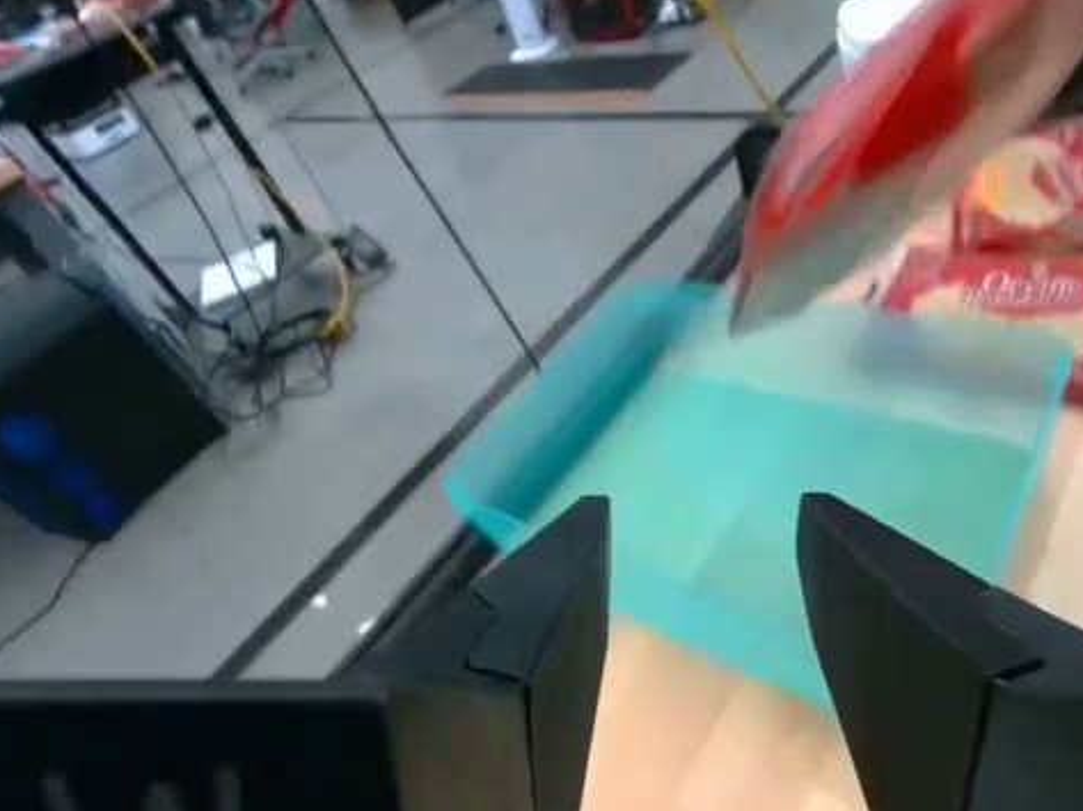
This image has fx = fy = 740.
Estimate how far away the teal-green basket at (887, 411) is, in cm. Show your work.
Actual size ≈ 25.6 cm
Opposite edges: (527, 384), (1011, 546)
Apparent size = √((1011 − 527)² + (546 − 384)²) = 510 px
Distance = focal length × actual size / apparent size = 740 × 25.6 / 510 = 37.1 cm
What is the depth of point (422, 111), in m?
4.14
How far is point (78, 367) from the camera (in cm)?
193.9
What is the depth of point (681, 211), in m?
2.48
